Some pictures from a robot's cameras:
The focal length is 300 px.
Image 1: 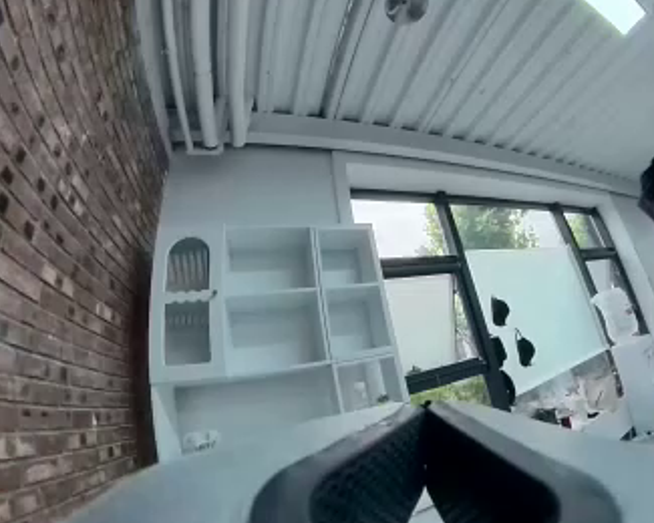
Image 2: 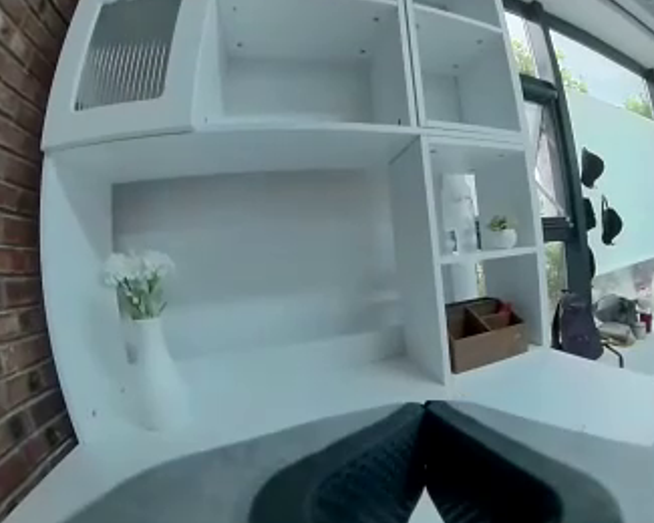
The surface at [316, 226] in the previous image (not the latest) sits 1.47 m from the camera.
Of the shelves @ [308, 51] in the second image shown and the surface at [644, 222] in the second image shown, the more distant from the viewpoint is the surface at [644, 222] in the second image shown.
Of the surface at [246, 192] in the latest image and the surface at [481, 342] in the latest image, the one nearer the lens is the surface at [481, 342] in the latest image.
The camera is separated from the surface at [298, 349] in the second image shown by 0.74 m.
